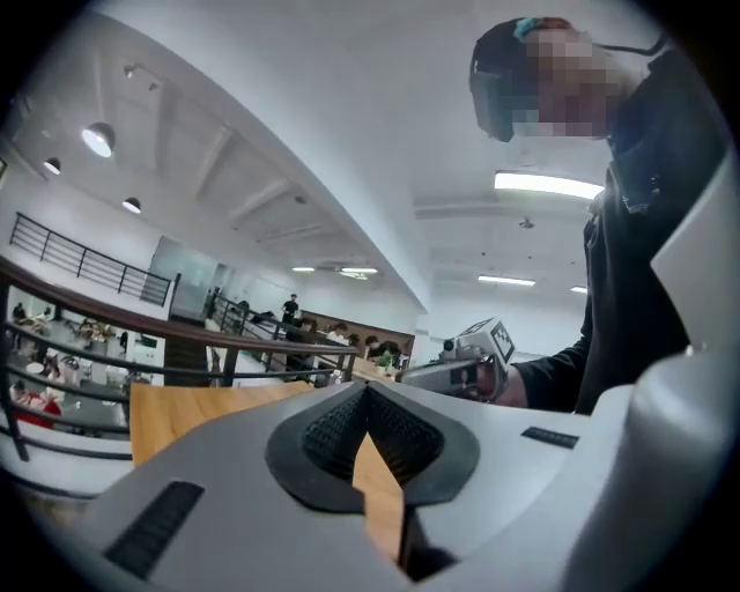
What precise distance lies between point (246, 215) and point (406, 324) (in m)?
5.419

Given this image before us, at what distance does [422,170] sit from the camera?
202.4 centimetres

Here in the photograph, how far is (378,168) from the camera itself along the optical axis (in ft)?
6.005

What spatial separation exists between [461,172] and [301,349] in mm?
2736

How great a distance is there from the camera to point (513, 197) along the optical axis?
6.089 ft

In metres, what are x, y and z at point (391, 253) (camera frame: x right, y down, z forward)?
(0.291, -0.588, 2.247)

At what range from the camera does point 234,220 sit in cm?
430.9

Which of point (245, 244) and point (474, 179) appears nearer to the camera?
point (474, 179)

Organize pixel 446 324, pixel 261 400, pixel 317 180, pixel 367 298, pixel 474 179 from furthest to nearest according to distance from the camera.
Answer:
pixel 367 298, pixel 446 324, pixel 474 179, pixel 317 180, pixel 261 400

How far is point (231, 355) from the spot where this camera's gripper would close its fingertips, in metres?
1.000

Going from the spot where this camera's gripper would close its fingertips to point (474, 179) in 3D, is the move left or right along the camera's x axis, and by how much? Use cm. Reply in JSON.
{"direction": "right", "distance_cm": 141.8}

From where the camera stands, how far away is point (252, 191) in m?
3.218

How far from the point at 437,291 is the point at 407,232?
2443mm

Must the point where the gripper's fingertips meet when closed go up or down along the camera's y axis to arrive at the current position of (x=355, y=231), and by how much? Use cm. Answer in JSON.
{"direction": "up", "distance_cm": 71.3}

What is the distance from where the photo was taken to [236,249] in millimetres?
4886

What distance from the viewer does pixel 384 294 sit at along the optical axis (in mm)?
5219

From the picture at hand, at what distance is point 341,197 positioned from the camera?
4.508ft

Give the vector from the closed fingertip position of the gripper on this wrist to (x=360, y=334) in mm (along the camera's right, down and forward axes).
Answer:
(-277, 1034, 5069)

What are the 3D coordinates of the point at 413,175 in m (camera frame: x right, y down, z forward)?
(0.621, -1.738, 2.132)

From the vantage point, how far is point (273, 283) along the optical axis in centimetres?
595.1

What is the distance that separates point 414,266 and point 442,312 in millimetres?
1969

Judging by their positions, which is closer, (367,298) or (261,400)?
(261,400)

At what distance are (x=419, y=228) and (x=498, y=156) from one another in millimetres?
1848

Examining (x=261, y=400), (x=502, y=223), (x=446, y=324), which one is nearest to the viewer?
(x=261, y=400)

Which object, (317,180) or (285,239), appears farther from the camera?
(285,239)

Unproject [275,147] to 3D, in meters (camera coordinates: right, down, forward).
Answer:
(-0.570, -0.925, 0.798)

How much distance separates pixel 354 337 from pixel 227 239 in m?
5.149
